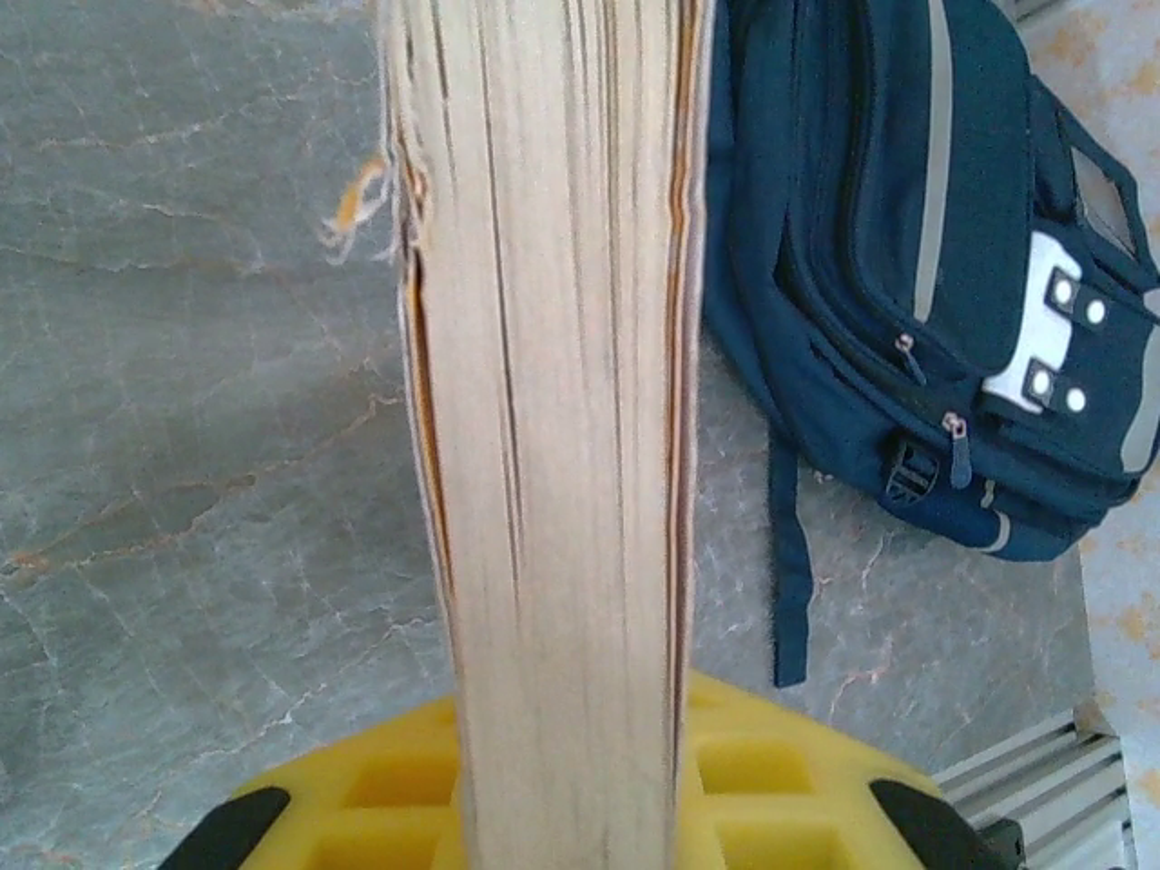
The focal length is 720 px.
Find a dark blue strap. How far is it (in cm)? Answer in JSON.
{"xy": [791, 553], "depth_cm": 41.3}
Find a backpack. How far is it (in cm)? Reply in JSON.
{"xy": [932, 298], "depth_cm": 36.8}
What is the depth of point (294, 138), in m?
0.28
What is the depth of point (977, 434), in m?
0.41
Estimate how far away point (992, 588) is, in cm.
55.0
